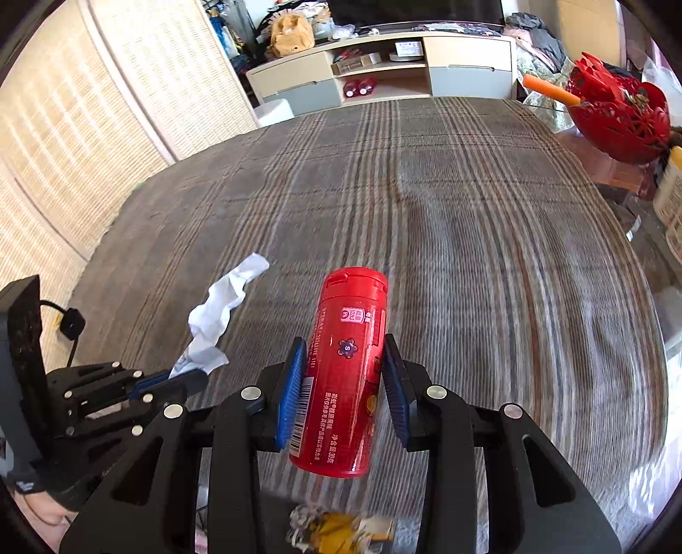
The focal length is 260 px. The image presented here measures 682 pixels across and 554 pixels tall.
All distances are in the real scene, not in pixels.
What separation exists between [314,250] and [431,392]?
0.162 metres

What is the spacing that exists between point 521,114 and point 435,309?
1.218 ft

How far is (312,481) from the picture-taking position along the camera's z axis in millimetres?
120

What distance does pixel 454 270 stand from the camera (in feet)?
0.568

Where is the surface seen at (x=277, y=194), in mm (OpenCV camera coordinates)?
(-73, -98, 286)

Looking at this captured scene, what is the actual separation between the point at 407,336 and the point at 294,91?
1.562 m

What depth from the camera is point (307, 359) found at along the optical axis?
0.113 metres

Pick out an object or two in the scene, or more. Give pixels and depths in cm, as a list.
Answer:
- red cylindrical container (346, 370): 9.8 cm
- cloth (468, 213): 19.7 cm

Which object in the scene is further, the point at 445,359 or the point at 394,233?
the point at 394,233

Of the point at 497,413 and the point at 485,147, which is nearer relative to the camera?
the point at 497,413

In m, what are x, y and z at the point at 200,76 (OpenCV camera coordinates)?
(-0.527, -0.765, 0.654)

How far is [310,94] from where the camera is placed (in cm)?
121.8

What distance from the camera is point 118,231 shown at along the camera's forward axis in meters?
0.446

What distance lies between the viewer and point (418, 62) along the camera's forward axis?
979 millimetres

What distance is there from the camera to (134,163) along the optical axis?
1.903 feet

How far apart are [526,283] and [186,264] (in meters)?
0.329

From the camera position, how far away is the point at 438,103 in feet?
1.107

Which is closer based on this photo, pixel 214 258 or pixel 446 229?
pixel 446 229
